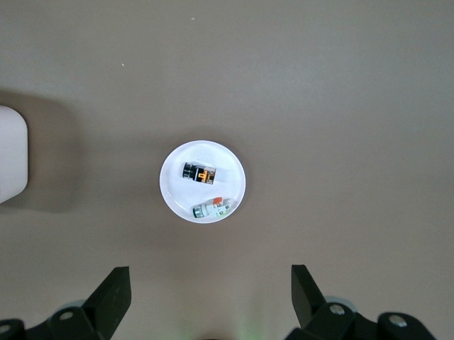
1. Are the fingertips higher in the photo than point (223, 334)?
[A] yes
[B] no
[A]
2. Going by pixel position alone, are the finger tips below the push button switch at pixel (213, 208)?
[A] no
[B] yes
[B]
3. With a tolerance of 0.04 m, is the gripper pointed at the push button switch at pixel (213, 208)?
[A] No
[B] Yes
[A]
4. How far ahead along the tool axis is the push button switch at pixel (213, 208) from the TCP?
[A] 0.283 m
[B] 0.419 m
[B]
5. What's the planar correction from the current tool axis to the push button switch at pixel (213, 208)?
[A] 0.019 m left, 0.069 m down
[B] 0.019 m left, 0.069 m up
[A]
